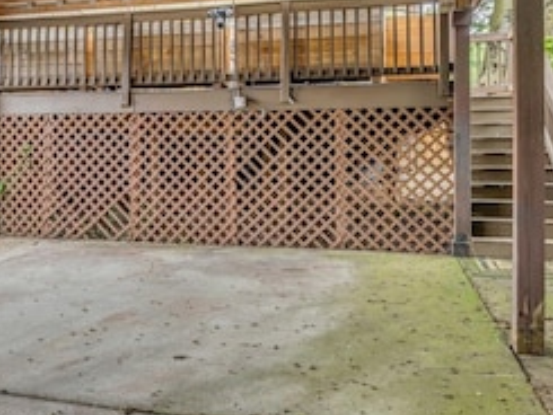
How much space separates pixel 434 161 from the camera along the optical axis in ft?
25.4

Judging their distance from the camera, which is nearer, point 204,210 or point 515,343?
point 515,343

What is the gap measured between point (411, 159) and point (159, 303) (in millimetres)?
3698

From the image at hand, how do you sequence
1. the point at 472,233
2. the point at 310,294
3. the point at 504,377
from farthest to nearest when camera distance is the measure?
the point at 472,233 → the point at 310,294 → the point at 504,377

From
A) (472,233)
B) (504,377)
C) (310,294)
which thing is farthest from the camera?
(472,233)

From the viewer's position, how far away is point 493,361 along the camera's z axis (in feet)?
13.7

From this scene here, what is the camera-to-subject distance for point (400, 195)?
781 centimetres

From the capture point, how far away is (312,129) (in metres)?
7.80

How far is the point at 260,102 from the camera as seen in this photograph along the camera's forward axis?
25.6 ft

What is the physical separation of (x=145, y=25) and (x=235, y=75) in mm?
1257

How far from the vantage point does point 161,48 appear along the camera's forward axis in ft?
26.0

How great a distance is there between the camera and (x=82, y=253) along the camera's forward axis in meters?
6.97

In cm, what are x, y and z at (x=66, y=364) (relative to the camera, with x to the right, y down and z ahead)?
(-114, 85, 369)

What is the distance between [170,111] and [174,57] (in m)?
0.65

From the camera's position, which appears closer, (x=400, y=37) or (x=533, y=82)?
(x=533, y=82)

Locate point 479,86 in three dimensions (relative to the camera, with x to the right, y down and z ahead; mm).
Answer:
(2897, -1832, 11181)

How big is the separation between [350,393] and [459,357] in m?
0.94

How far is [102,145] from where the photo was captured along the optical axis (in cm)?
795

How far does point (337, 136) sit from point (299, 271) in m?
1.91

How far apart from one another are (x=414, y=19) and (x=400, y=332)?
4245 mm

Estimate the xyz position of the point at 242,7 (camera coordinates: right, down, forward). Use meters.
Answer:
(-0.40, -2.26, 7.82)

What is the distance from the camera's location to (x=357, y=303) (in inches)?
211

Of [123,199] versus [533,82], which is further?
[123,199]
